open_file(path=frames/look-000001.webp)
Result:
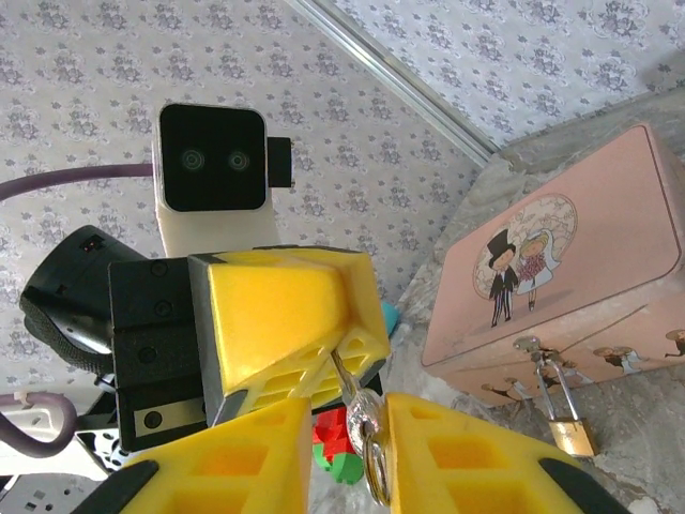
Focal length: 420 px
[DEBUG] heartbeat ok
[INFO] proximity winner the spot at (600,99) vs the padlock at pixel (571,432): The padlock at pixel (571,432)
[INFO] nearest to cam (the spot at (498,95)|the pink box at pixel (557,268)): The pink box at pixel (557,268)
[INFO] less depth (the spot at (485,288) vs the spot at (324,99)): The spot at (485,288)
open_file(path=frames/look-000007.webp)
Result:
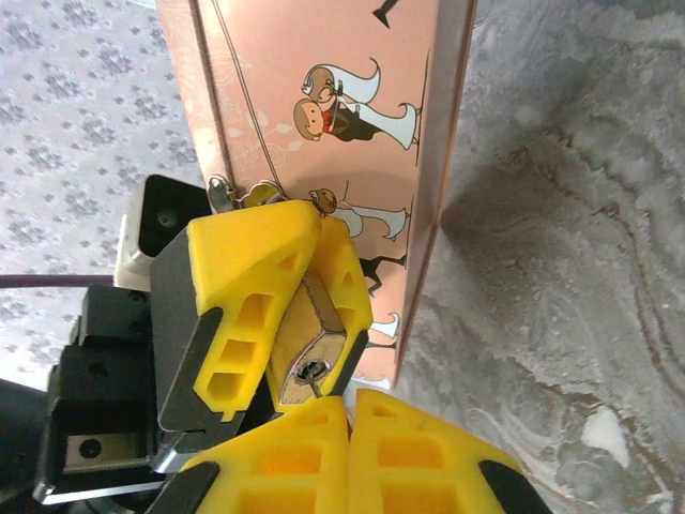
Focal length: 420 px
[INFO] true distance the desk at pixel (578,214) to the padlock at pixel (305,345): 15 cm
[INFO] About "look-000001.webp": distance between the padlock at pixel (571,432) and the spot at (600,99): 46 cm
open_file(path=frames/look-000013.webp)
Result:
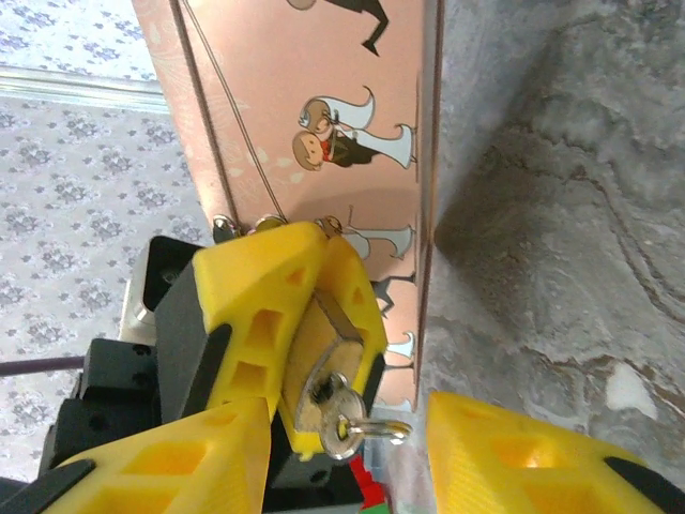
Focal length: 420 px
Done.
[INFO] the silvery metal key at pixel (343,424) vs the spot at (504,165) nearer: The silvery metal key at pixel (343,424)
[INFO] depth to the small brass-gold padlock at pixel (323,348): 10 cm
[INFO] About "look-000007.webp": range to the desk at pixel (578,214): 19 cm
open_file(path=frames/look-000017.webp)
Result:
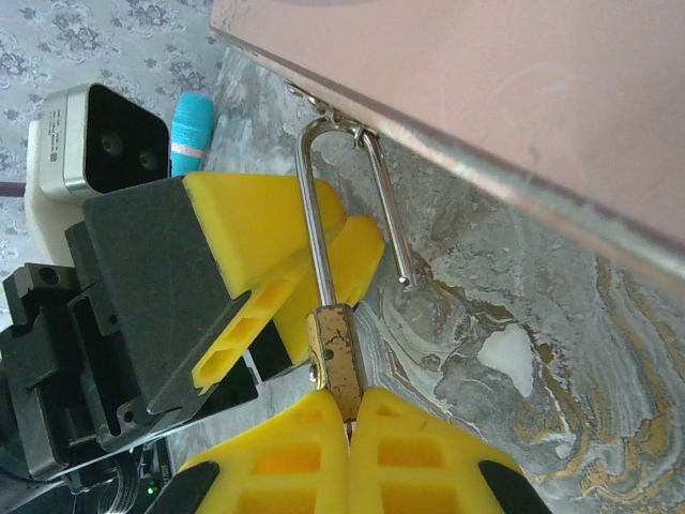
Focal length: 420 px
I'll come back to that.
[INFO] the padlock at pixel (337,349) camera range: 9 cm
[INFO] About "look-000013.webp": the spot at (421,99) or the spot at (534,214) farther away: The spot at (534,214)
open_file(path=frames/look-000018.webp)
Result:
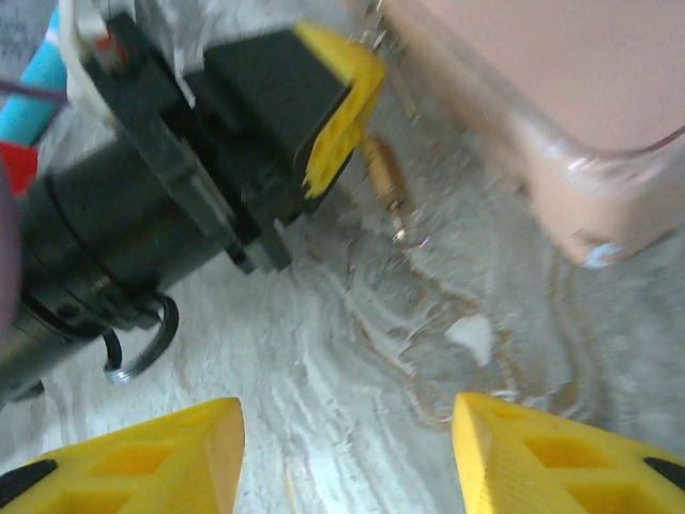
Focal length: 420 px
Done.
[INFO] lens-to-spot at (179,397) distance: 24 cm
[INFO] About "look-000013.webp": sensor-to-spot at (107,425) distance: 12 cm
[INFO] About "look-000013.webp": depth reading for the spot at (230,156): 13 cm
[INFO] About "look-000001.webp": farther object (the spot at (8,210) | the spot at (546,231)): The spot at (8,210)
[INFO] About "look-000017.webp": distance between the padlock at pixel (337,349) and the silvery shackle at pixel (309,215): 3 cm
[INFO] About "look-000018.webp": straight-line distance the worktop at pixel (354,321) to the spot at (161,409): 13 cm
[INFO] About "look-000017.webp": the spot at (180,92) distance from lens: 54 cm
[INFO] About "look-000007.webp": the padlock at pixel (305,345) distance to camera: 10 cm
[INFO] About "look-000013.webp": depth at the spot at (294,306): 11 cm
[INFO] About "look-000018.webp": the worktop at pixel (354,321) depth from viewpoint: 21 cm
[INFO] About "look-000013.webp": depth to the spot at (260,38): 11 cm
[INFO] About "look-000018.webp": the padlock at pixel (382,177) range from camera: 17 cm
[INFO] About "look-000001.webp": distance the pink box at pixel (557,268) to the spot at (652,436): 13 cm
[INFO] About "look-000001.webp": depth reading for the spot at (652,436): 28 cm
